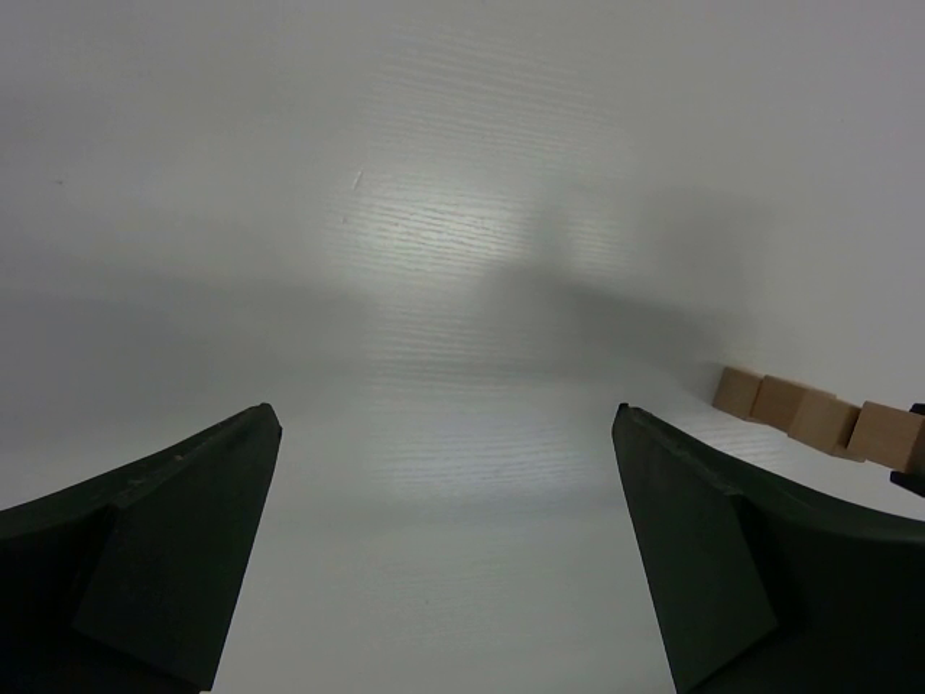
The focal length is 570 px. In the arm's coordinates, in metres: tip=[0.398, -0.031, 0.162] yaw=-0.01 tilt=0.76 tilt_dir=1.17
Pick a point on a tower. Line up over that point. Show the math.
Tower: at (789, 402)
Spot straight below the gripper: (352, 334)
Gap right in the picture ≈ 0.249 m
Gap up in the picture ≈ -0.050 m
Picture right, in the arm's axes = (cos(yaw), sin(yaw)) = (cos(-0.01), sin(-0.01)) = (1.000, -0.010)
Picture up, in the arm's axes = (-sin(yaw), cos(yaw)) = (0.010, 1.000)
Move = gap right × picture right + gap up × picture up = 0.249 × (1.000, -0.010) + (-0.050) × (0.010, 1.000) = (0.248, -0.052) m
Goal = tip + move = (0.398, -0.031) + (0.248, -0.052) = (0.646, -0.083) m
Distance to move = √(0.248² + (-0.052)²) = 0.253 m
Lined up to begin with (within 0.02 m)? 0.253 ≥ 0.02, so no
